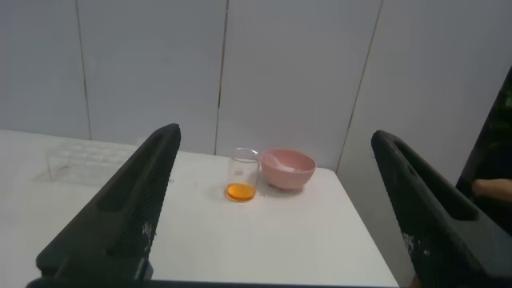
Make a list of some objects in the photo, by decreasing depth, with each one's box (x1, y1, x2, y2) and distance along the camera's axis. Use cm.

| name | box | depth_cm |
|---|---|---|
| pink bowl | [260, 148, 316, 189] | 74.6 |
| glass beaker | [226, 148, 259, 202] | 61.8 |

